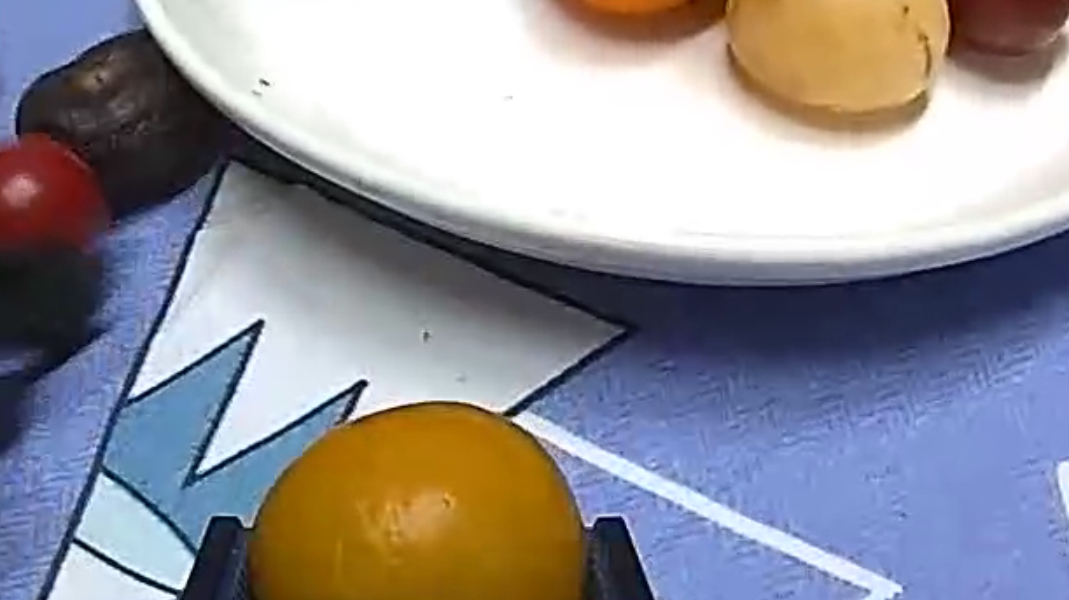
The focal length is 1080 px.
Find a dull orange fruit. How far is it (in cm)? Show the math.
Location: (415, 565)
Edge pixels: (247, 566), (585, 566)
Span in the image = 585 - 247 = 338 px
Real span ≈ 3.5 cm
Depth = focal length × real span / span in the image = 1080 × 3.5 / 338 = 11.2 cm
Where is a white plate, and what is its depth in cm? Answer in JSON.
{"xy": [590, 172], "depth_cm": 19.2}
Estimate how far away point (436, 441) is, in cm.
10.9
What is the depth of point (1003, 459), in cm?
15.2
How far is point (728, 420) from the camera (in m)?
0.16
